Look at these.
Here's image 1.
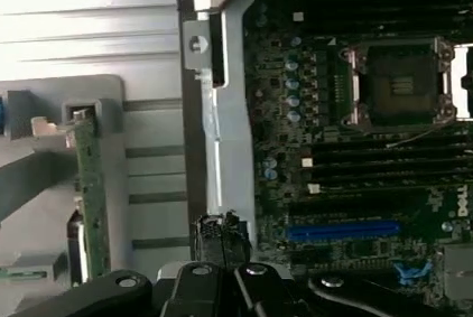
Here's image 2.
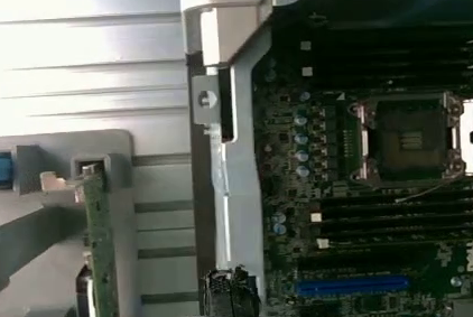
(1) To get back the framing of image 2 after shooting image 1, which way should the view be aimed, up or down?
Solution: up
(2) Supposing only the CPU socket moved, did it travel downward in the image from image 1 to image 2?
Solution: yes
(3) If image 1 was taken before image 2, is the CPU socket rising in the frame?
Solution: no
